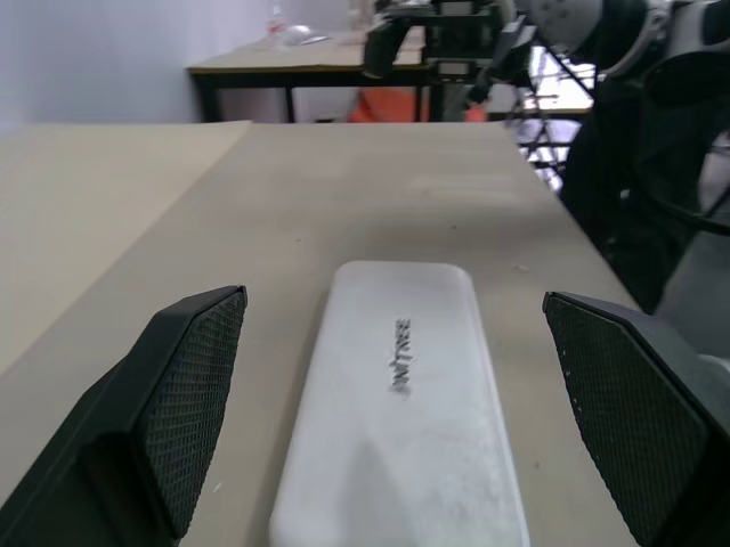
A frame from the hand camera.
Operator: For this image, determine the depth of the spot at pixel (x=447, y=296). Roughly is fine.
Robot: Approximately 279 mm.
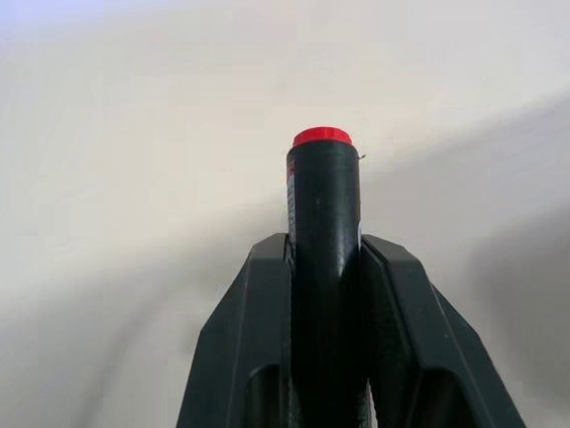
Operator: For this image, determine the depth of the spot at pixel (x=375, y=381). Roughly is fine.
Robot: Approximately 73 mm.
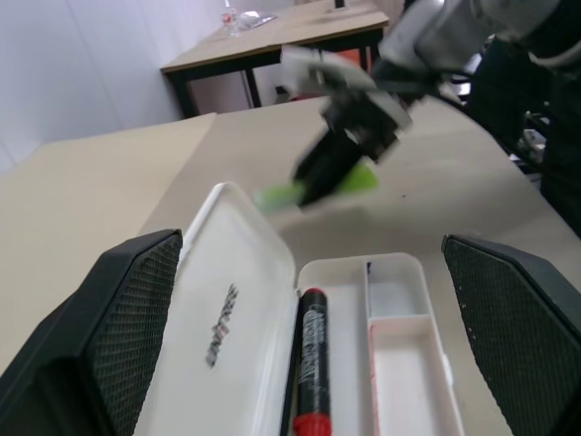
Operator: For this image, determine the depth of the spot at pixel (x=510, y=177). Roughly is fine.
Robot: Approximately 365 mm.
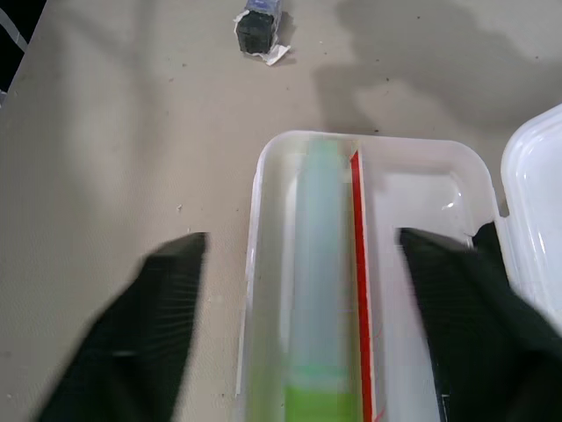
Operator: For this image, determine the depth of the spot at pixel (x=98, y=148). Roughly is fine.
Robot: Approximately 150 mm.
